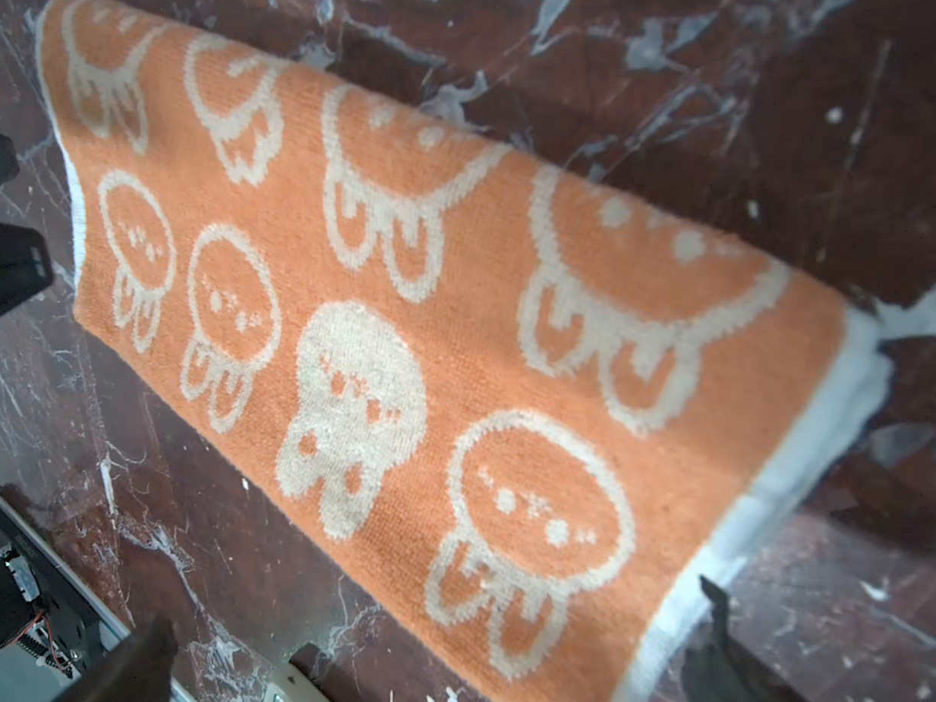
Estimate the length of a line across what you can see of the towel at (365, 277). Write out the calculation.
True size ≈ 25.8 cm
Opposite edges: (39, 36), (745, 559)
Size in pixels = √((745 − 39)² + (559 − 36)²) = 879 px
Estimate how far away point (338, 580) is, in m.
0.208
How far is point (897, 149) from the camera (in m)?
0.090
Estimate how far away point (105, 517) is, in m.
0.327
